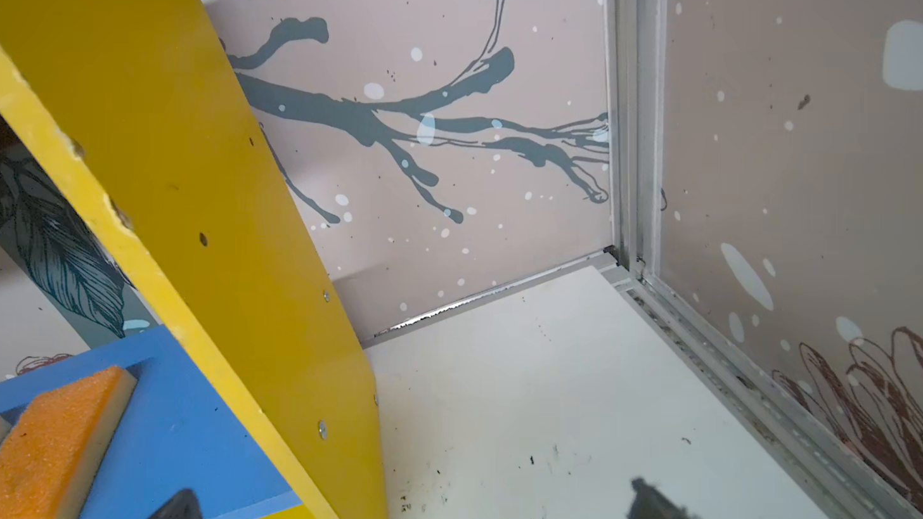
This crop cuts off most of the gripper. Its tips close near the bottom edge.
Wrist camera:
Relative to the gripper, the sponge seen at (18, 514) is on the left.
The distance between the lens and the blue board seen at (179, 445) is 270 mm.
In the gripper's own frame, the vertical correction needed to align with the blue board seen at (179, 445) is 130 mm down.
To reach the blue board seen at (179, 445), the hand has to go left.
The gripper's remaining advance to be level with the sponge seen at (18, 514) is 95 mm.
